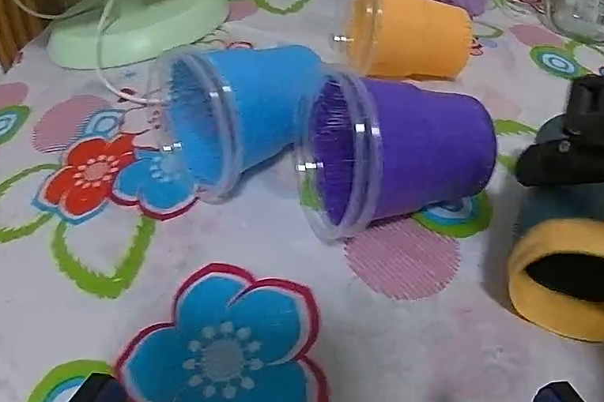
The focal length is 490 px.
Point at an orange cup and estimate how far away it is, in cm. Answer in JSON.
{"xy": [398, 31], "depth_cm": 28.0}
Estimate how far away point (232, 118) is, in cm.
20.6
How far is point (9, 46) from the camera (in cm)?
43.1
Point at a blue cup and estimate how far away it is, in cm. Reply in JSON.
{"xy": [231, 107], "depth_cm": 20.3}
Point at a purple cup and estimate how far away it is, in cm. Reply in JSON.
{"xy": [384, 149], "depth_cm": 18.4}
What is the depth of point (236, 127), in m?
0.208
